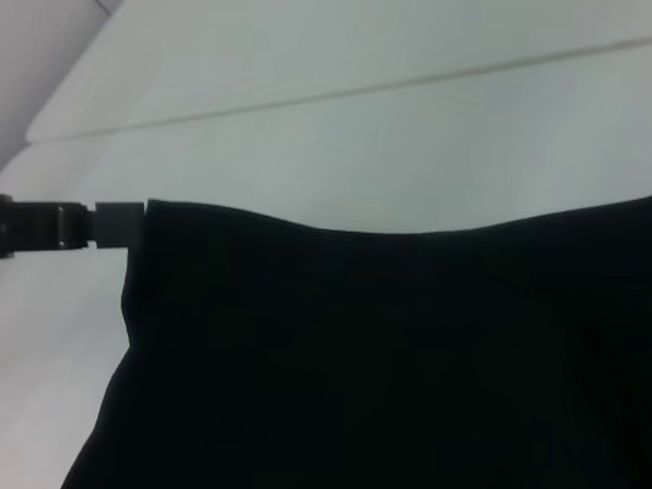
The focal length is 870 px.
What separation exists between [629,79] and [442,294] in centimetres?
12.6

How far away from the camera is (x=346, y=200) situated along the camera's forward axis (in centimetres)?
44.0

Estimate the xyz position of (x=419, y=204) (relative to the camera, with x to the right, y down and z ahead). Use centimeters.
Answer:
(4.3, -1.8, 40.2)

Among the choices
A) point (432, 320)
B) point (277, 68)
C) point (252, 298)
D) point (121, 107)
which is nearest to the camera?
point (432, 320)

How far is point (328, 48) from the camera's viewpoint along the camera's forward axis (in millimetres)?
556

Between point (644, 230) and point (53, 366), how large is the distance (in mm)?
347

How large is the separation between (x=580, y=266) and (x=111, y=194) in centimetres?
38.9

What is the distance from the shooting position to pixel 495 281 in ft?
1.09

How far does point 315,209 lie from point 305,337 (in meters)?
0.10

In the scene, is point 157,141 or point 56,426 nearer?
point 56,426

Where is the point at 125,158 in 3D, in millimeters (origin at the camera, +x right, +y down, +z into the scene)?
(-145, -62, 638)

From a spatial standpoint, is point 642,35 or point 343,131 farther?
point 343,131

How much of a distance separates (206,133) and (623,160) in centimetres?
31.4

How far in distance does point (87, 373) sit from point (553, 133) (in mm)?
279

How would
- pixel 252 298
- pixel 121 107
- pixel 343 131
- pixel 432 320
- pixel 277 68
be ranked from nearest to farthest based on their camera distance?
pixel 432 320, pixel 252 298, pixel 343 131, pixel 277 68, pixel 121 107

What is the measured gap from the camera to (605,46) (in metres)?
0.39

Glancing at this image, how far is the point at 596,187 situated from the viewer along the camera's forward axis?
343 mm

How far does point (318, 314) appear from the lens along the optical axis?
0.38 metres

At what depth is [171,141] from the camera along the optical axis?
2.000ft

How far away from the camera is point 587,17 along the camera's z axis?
415 millimetres

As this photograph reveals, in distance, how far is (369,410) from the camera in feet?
1.08

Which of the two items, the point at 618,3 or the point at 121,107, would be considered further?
the point at 121,107

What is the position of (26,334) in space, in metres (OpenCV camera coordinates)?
(-0.187, 0.056, 0.556)
